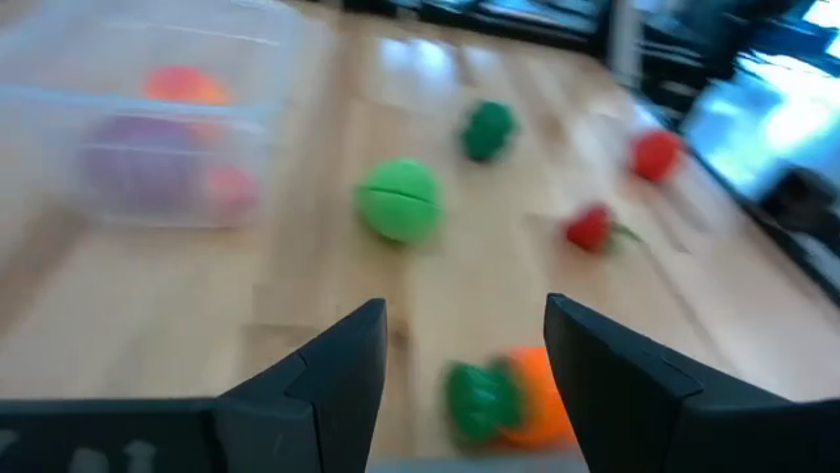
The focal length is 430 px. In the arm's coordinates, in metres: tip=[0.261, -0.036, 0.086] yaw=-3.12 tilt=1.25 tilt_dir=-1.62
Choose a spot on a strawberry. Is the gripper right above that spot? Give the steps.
Strawberry: at (593, 227)
Going straight down, the gripper lands: below the picture
Offset right in the picture ~ 0.124 m
Offset up in the picture ~ 0.159 m
Picture right, in the arm's axes = (cos(yaw), sin(yaw)) = (cos(-3.12), sin(-3.12)) = (-1.000, -0.022)
Picture up, in the arm's axes = (-sin(yaw), cos(yaw)) = (0.022, -1.000)
Move = offset right * picture right + offset up * picture up = 0.124 * (-1.000, -0.022) + 0.159 * (0.022, -1.000) = (-0.121, -0.162) m
Target = tip + move = (0.261, -0.036) + (-0.121, -0.162) = (0.140, -0.198) m
Distance to move = sqrt((-0.121)**2 + (-0.162)**2) = 0.202 m
Lined up (within 0.02 m)? 0.202 >= 0.02, so no
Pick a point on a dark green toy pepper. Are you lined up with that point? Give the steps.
Dark green toy pepper: at (491, 124)
Going straight down, the gripper lands: below the picture
Offset right in the picture ~ 0.055 m
Offset up in the picture ~ 0.252 m
Picture right, in the arm's axes = (cos(yaw), sin(yaw)) = (cos(-3.12), sin(-3.12)) = (-1.000, -0.022)
Picture up, in the arm's axes = (-sin(yaw), cos(yaw)) = (0.022, -1.000)
Move = offset right * picture right + offset up * picture up = 0.055 * (-1.000, -0.022) + 0.252 * (0.022, -1.000) = (-0.049, -0.253) m
Target = tip + move = (0.261, -0.036) + (-0.049, -0.253) = (0.212, -0.289) m
Distance to move = sqrt((-0.049)**2 + (-0.253)**2) = 0.258 m
Lined up (within 0.02 m)? 0.258 >= 0.02, so no
